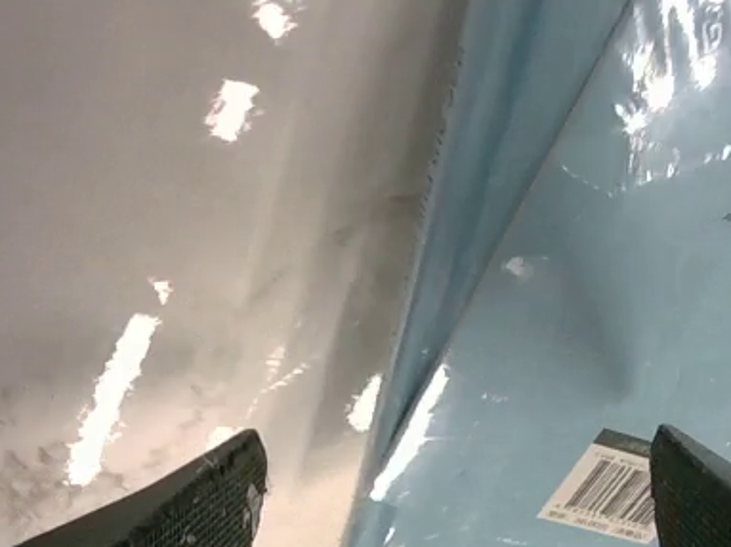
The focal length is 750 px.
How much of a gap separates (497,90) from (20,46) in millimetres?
64

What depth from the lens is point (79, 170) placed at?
0.12m

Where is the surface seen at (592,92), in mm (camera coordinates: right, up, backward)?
(35, 28, -115)

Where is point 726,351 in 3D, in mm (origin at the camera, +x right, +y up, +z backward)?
(71, -15, -139)

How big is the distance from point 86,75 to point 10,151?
0.01 meters

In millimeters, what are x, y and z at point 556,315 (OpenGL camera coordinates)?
(35, -8, -134)

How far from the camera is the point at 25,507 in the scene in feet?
0.52

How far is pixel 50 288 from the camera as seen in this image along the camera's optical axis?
0.420 feet

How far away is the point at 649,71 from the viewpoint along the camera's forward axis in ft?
0.37

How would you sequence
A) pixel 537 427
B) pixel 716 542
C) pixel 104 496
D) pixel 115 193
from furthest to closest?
pixel 104 496, pixel 537 427, pixel 115 193, pixel 716 542

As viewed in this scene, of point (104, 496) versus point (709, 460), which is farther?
point (104, 496)

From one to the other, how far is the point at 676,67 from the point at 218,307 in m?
0.10

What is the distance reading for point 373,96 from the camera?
14.1 cm

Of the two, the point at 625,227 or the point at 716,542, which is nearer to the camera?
the point at 716,542

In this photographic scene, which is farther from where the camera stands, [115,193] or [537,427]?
[537,427]

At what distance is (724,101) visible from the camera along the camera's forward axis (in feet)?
0.38

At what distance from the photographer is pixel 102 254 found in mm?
129

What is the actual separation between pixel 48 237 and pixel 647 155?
0.311ft

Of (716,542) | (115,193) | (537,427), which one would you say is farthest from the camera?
(537,427)

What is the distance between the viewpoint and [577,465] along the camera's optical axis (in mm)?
154

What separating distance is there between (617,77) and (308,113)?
53 mm

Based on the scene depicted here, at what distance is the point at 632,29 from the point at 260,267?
8.2cm

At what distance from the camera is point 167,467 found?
179 mm
